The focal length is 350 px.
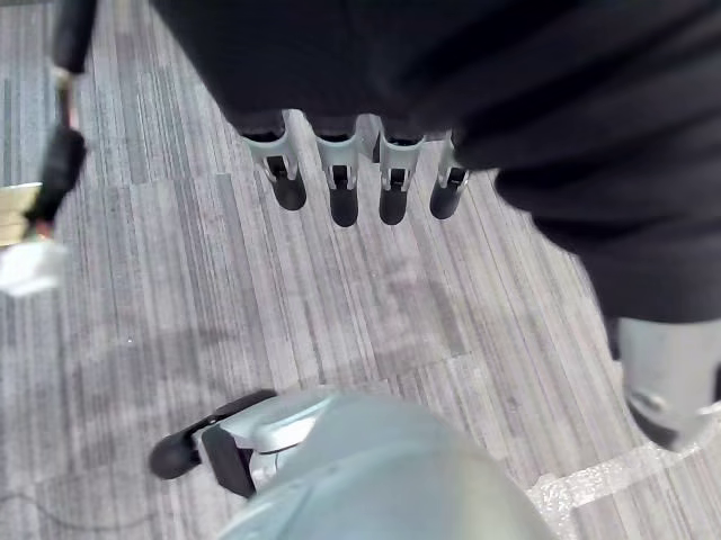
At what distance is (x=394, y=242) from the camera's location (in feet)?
2.348

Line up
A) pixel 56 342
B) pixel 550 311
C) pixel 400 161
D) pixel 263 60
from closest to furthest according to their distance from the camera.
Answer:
pixel 263 60 → pixel 400 161 → pixel 56 342 → pixel 550 311

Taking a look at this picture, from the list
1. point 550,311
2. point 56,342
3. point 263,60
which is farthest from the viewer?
point 550,311

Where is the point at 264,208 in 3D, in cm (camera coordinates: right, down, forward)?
(-20.1, -16.0, 68.0)

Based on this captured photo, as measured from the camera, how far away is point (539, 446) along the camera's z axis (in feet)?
2.160

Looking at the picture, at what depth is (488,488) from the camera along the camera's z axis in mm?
214

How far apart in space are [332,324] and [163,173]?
1.394ft

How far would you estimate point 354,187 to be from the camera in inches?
6.51

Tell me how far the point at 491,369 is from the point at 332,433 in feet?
1.637

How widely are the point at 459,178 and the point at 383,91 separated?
93 mm

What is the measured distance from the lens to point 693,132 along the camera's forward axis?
0.056 metres

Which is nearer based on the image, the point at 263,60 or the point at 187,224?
the point at 263,60

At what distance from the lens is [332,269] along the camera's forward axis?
0.675 m

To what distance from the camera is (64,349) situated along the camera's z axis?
1.825ft

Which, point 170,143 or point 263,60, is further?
point 170,143

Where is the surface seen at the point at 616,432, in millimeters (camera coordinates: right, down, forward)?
(492, 280, 694)

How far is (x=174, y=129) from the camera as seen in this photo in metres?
0.687

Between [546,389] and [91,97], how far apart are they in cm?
104.8

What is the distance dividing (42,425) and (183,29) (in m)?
0.696

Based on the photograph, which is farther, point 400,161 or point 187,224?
point 187,224

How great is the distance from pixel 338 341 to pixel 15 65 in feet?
2.670

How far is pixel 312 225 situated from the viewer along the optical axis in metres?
0.690

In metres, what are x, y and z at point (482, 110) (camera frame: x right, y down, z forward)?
(0.020, -0.032, 0.063)
